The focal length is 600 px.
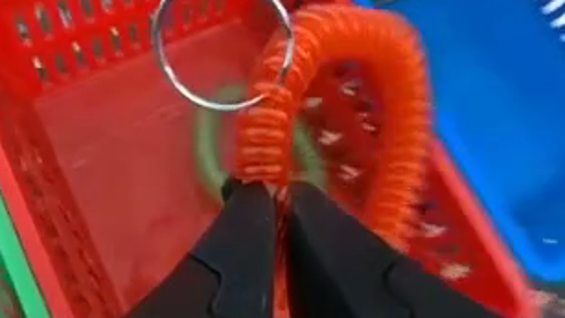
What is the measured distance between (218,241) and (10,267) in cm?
8.8

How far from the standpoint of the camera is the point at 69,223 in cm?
18.5

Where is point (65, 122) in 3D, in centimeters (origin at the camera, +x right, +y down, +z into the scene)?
(-7.9, -1.3, 21.0)

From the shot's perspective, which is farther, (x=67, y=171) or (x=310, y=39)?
(x=67, y=171)

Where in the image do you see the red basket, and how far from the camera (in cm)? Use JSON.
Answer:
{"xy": [63, 144], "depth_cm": 20.8}

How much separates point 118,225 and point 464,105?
0.467ft

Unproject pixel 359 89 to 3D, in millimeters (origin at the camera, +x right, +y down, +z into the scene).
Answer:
(24, -22, 190)

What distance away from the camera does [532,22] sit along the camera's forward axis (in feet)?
0.85

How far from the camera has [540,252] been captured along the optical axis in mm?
186

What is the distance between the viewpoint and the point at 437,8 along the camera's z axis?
0.25m

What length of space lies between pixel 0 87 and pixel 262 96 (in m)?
0.10

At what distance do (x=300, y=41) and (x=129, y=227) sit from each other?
0.11 m

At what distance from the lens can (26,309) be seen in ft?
0.47

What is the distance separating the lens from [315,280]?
79 millimetres

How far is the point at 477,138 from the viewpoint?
242 mm

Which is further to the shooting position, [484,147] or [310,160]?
[484,147]

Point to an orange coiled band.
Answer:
(346,114)

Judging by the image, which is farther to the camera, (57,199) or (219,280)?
(57,199)

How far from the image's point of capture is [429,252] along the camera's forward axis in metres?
0.19
